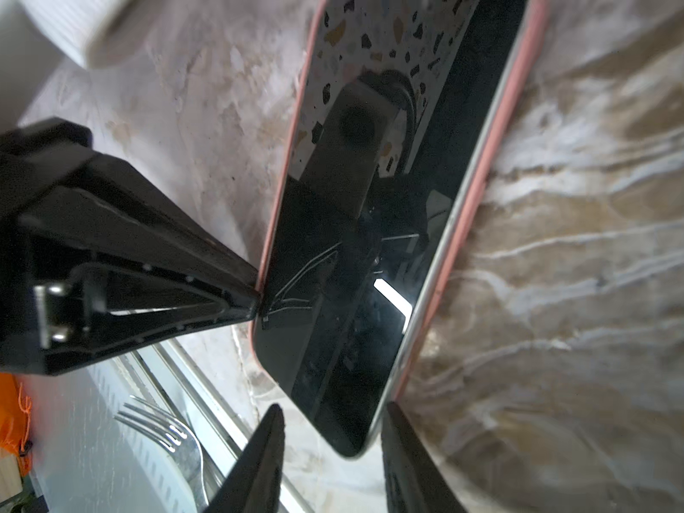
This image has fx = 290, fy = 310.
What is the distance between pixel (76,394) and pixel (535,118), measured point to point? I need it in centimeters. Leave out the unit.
45.9
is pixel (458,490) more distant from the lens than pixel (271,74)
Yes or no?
No.
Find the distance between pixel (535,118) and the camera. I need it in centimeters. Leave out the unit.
8.1
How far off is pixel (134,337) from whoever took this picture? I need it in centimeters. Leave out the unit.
11.2
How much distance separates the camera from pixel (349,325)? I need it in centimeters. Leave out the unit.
10.6
